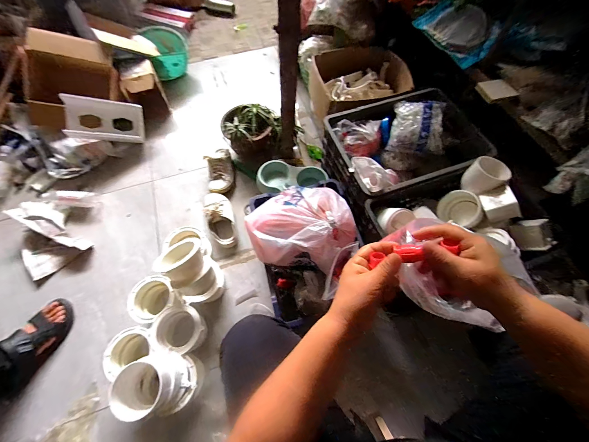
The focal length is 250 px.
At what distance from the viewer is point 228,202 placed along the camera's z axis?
1004 mm

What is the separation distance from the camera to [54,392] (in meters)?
0.751

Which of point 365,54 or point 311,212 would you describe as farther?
point 365,54

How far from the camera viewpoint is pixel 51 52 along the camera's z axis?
109.0cm

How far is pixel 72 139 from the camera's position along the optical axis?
1.101 m

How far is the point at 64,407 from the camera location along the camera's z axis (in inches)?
29.19

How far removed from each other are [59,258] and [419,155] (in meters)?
1.392

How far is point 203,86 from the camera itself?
4.681 feet

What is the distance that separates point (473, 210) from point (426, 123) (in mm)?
335

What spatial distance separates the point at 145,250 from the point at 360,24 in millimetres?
1250

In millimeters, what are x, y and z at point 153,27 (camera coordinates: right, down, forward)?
(-843, -1159, 1497)

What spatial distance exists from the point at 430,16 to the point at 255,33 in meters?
1.210

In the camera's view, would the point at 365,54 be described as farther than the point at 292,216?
Yes

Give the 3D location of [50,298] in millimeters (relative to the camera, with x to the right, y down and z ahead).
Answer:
(-868, 274, 889)

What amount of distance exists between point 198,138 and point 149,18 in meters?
0.935

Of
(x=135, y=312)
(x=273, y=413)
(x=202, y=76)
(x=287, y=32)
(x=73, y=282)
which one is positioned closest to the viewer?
(x=273, y=413)

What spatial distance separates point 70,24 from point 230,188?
1200 mm

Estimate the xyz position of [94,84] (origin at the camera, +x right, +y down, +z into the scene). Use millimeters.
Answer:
(-943, -644, 1178)

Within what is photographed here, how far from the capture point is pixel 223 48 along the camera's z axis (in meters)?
1.629

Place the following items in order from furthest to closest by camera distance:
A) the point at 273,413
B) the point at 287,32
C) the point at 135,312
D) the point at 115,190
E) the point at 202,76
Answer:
the point at 202,76, the point at 115,190, the point at 135,312, the point at 287,32, the point at 273,413

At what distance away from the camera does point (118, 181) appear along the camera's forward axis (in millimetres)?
1111

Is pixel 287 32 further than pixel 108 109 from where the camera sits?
No

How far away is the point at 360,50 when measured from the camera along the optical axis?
1061mm
